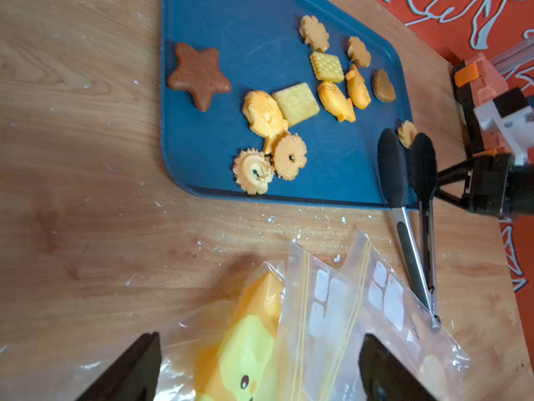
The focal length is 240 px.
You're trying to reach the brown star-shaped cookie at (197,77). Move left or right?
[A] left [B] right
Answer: [A]
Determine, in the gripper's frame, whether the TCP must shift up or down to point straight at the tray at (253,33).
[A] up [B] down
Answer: [A]
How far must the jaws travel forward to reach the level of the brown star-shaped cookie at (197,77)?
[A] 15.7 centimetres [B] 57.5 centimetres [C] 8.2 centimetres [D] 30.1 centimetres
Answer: [A]
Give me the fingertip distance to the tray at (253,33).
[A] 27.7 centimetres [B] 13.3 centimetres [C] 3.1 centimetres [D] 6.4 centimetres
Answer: [A]
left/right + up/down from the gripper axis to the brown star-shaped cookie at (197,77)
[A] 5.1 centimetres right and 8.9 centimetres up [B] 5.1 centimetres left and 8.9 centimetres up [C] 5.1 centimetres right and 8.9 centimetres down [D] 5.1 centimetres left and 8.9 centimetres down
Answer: [B]
